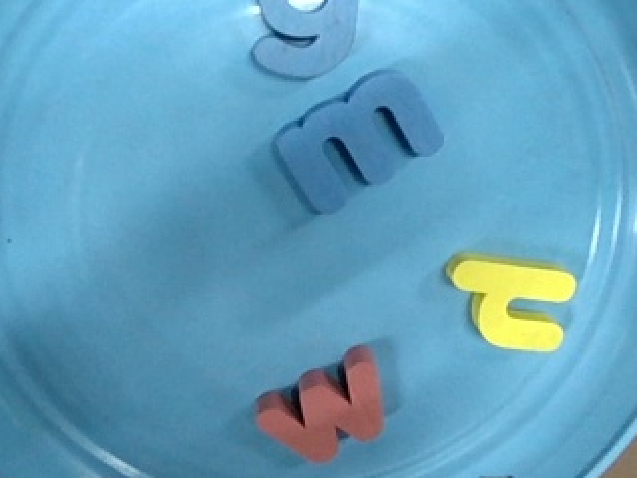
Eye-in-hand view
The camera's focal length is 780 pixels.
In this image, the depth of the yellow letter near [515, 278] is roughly 7.9 in.
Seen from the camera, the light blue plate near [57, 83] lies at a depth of 7.2 in.
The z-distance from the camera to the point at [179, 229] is 7.8 in.
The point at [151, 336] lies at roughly 8.1 in from the camera.
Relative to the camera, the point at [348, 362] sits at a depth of 8.1 in.
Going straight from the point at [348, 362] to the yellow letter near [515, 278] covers 1.9 in.
